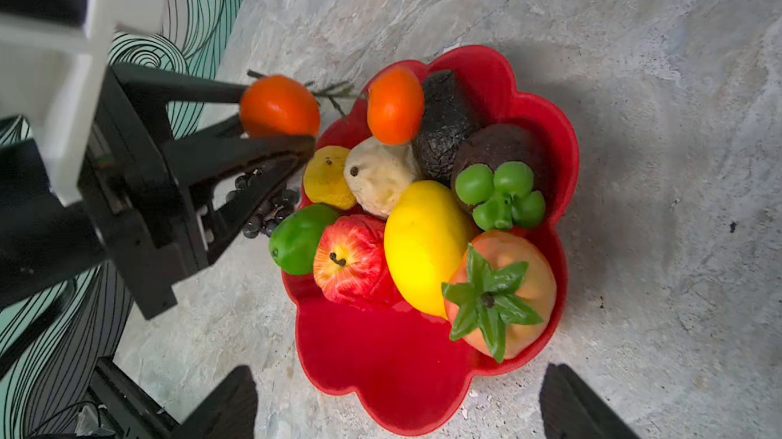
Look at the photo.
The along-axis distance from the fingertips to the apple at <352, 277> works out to one hundred fifty millimetres.
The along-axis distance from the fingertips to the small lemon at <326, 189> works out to two hundred twenty-seven millimetres.
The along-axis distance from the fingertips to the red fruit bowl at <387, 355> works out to one hundred thirty-two millimetres.
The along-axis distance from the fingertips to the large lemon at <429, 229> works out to one hundred forty-four millimetres.
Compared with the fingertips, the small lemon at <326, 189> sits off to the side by fifty-nine millimetres left.
